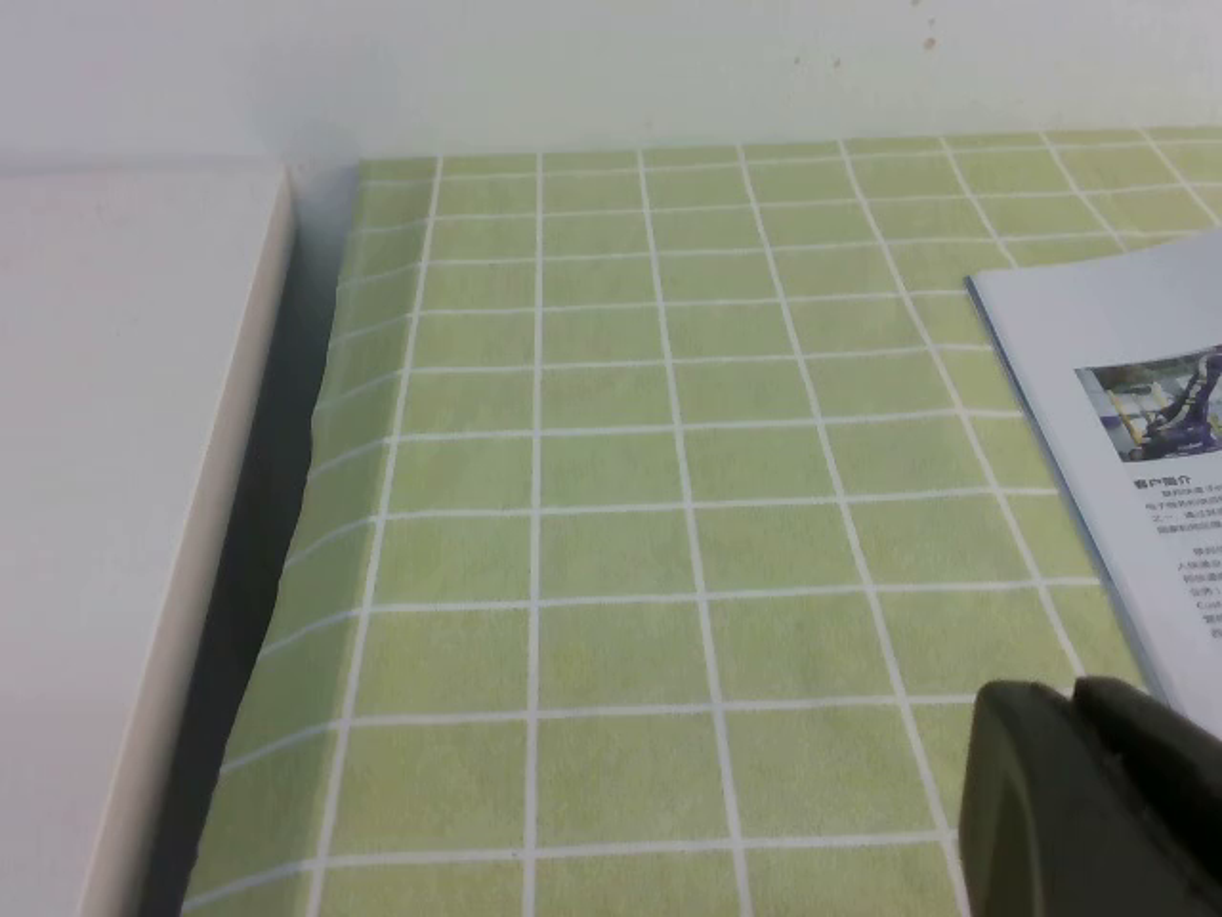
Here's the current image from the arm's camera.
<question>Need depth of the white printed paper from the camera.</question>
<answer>42.9 cm.</answer>
